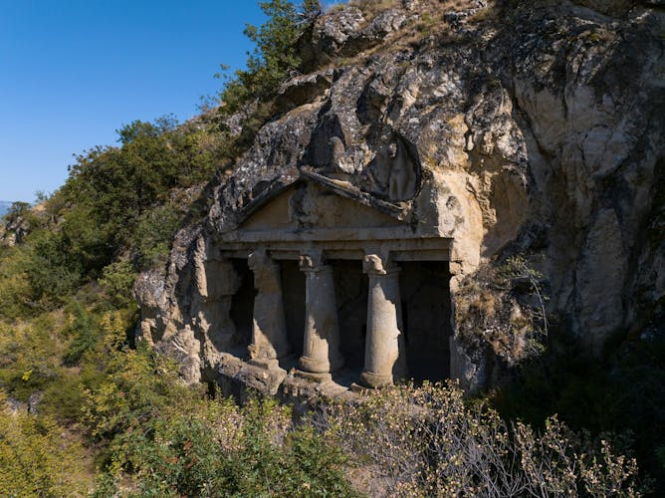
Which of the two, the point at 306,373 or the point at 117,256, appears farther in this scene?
the point at 117,256

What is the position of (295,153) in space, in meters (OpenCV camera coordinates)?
(-0.88, -2.24, 10.45)

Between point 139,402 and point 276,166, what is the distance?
258 inches

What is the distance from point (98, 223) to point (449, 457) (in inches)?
706

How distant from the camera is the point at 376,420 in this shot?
21.6 feet

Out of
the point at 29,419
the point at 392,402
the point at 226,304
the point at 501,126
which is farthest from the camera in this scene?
the point at 226,304

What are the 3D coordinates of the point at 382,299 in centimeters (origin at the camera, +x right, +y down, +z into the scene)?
(97, 97, 854)

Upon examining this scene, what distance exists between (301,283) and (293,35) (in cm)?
896

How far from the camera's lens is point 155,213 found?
16.2 metres

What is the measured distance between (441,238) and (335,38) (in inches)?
321

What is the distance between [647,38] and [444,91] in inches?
127

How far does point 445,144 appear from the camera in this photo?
781 centimetres

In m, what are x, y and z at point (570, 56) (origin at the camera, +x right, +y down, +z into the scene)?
(3.87, -3.12, 7.21)

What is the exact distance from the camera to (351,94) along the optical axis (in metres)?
9.86

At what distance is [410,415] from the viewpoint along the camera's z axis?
639 cm

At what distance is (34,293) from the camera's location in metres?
18.3

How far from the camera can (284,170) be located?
1005 centimetres

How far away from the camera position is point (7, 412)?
38.6ft

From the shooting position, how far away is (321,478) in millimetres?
4887

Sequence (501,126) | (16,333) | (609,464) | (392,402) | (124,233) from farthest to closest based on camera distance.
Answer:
(124,233) > (16,333) > (501,126) > (392,402) > (609,464)

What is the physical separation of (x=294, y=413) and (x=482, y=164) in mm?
6288

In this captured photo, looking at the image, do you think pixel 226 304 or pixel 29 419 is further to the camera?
pixel 226 304

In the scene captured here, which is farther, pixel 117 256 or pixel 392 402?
pixel 117 256
